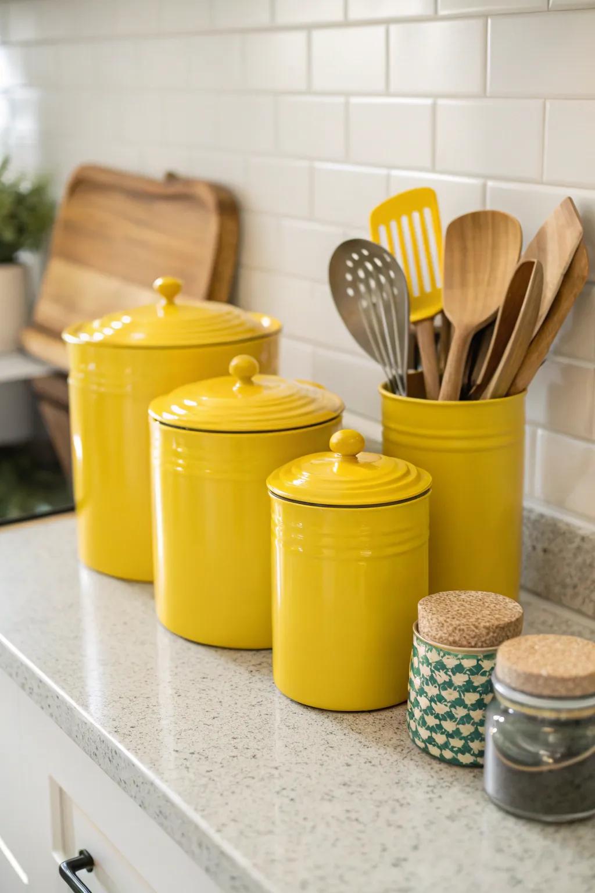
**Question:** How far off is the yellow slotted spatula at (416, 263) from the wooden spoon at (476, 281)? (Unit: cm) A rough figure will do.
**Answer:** ~8 cm

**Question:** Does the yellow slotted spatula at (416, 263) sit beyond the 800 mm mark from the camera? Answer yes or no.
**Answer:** yes

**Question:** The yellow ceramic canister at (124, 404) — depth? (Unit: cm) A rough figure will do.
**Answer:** ~127 cm

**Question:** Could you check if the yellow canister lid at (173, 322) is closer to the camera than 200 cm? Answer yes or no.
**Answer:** yes

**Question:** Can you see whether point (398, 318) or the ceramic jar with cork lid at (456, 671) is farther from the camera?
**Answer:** point (398, 318)

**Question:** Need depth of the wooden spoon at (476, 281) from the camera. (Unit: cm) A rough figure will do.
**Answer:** ~120 cm

